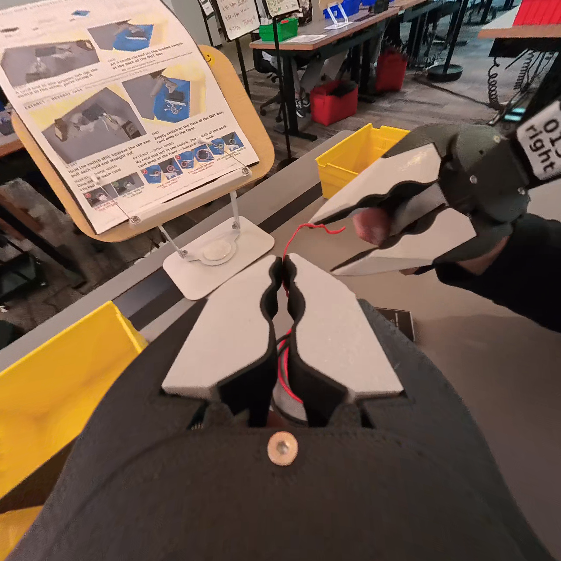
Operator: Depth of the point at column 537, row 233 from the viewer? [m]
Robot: Roughly 0.224 metres from the viewpoint.
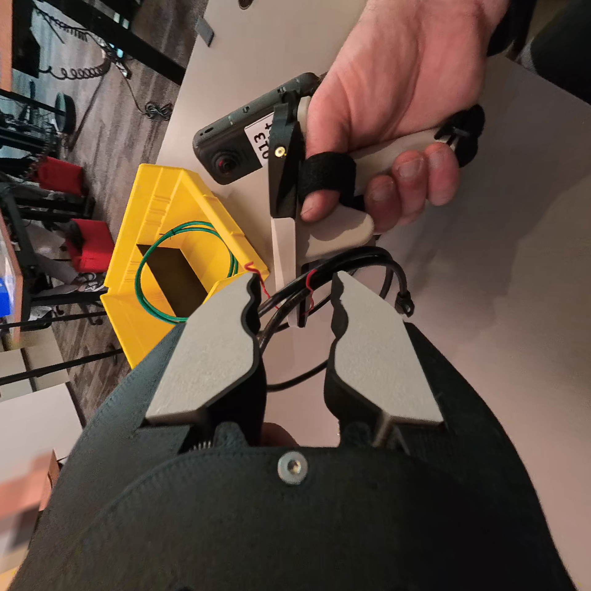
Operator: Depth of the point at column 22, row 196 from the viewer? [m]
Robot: Roughly 2.389 metres from the viewpoint.
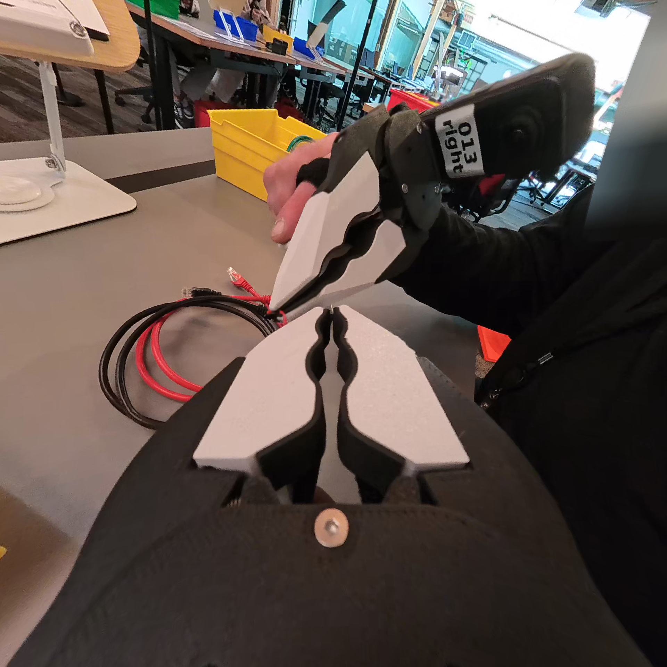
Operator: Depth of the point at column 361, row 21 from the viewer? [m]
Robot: Roughly 4.842 metres from the viewpoint.
